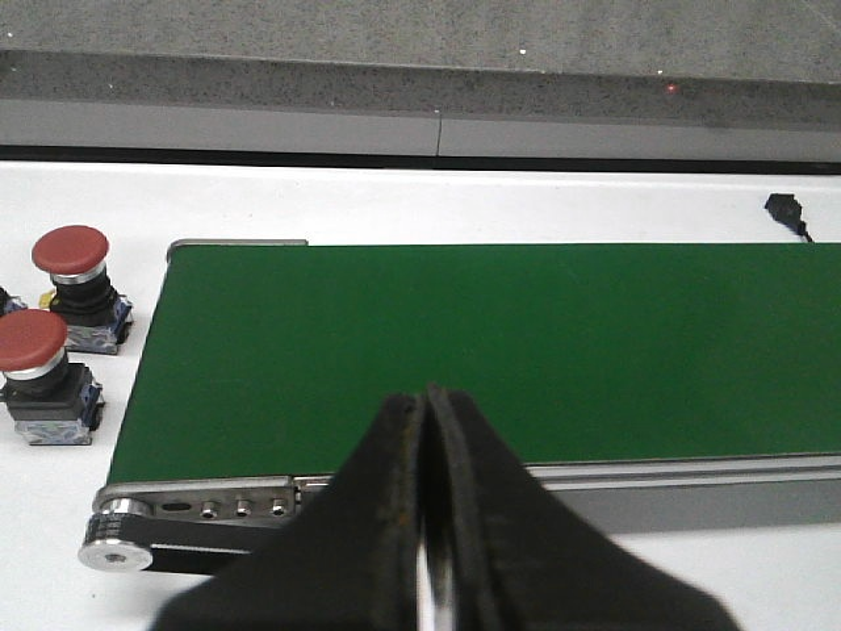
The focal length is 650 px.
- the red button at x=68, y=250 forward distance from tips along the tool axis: 25 cm.
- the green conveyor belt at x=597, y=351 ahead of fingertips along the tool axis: 21 cm.
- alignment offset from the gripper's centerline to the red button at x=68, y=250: Left 19 cm and down 3 cm.
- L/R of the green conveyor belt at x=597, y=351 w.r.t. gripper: Right.
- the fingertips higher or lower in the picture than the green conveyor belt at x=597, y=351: Lower.
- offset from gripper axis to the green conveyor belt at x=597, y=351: Right 10 cm and down 8 cm.
